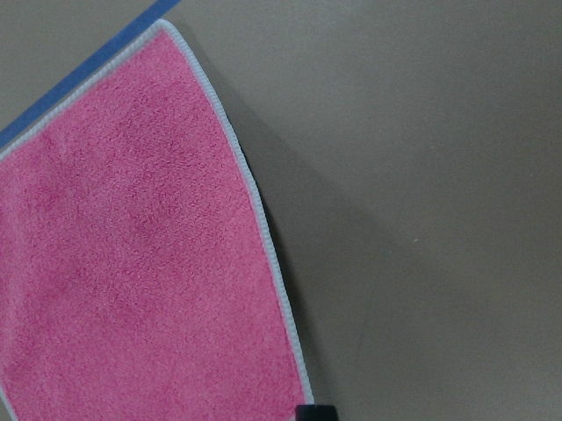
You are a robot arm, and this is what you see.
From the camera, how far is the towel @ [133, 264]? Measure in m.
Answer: 0.257
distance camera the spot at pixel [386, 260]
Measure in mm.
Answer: 227
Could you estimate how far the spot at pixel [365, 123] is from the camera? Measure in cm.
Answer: 22.9
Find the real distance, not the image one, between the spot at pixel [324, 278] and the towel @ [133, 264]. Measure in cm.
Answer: 12.1
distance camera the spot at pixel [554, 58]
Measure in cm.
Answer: 20.7
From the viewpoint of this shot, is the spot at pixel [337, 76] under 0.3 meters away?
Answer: yep
